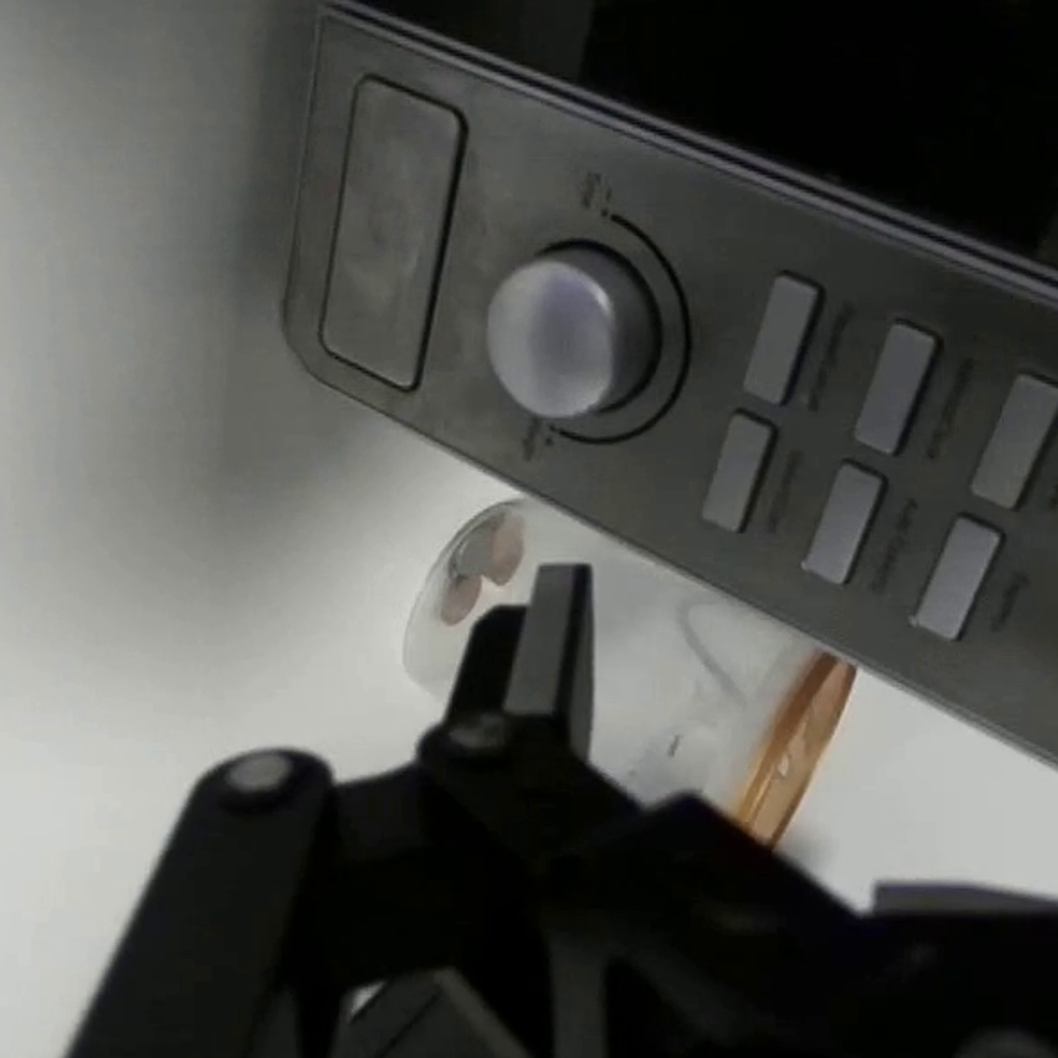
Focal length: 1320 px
- Counting pixel columns from the left edge, does the flat key @ [393, 233] sit in a lower-numbered column than the round knob?
= yes
- Does nudging the flat key @ [393, 233] on its left side, as the camera sees it, move it farther or closer, relative to the round knob?
= closer
